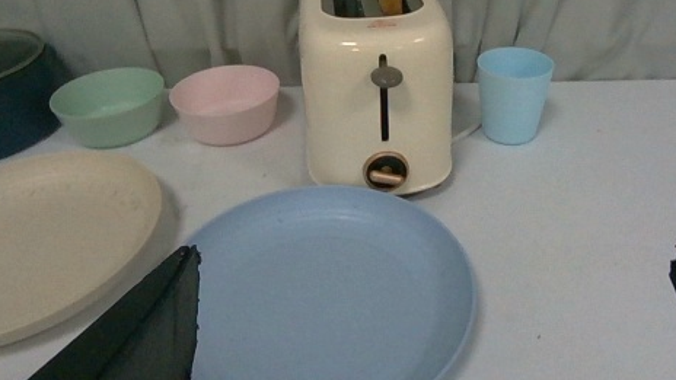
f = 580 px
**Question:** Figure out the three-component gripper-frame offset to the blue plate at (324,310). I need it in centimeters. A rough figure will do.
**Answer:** You'd move 4 cm to the left, 26 cm down and 22 cm forward.

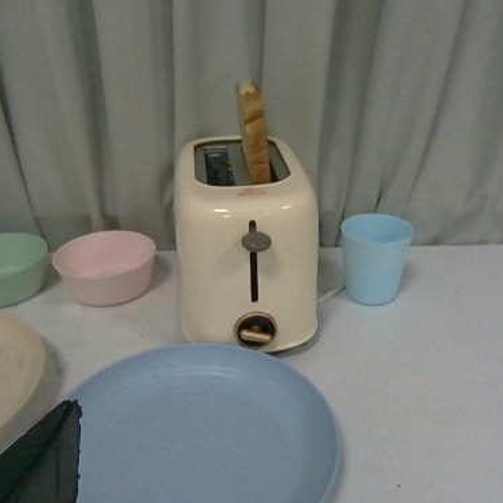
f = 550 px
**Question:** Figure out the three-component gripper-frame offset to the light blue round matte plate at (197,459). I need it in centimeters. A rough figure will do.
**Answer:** You'd move 4 cm to the left, 26 cm down and 22 cm forward.

